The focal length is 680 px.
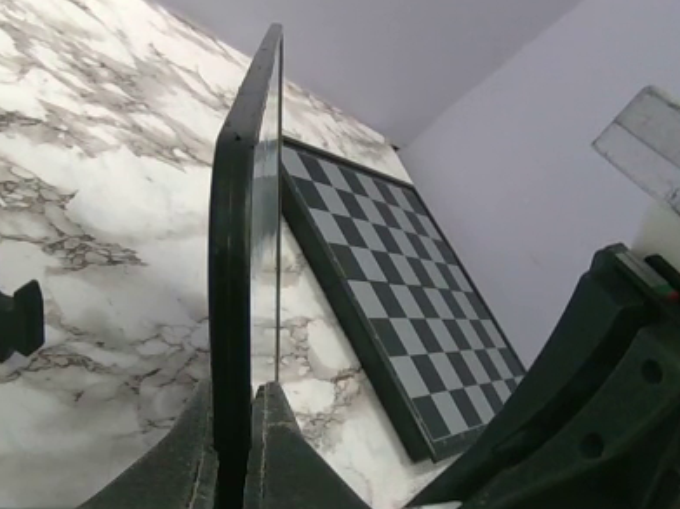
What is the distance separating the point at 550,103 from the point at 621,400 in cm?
75.8

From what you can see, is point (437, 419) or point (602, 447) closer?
point (602, 447)

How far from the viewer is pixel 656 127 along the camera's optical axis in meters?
0.20

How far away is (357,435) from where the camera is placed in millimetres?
465

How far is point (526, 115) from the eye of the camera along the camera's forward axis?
0.94 m

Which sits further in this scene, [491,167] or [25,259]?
[491,167]

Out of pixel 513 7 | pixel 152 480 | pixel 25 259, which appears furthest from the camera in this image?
pixel 513 7

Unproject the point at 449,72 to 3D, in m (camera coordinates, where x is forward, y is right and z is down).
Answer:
(0.933, 0.141, -0.237)

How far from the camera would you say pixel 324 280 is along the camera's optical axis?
21.73 inches

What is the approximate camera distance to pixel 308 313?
1.687 feet

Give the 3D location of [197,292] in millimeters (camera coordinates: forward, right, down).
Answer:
(422, -90, 24)

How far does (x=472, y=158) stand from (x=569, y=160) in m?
0.13

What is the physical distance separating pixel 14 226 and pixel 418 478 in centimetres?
32.7

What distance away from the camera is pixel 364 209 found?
2.221 ft

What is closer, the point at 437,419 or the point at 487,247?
the point at 437,419

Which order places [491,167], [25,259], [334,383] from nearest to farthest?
[25,259], [334,383], [491,167]

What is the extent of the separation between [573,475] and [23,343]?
0.23m

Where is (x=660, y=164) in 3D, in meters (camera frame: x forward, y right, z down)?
(0.195, 0.086, -0.024)

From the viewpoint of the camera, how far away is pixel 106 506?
76mm

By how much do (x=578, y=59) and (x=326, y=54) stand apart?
32.8cm

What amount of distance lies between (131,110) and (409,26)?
0.45 meters

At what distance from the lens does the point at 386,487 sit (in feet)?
1.49

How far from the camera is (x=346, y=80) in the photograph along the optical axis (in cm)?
86.5
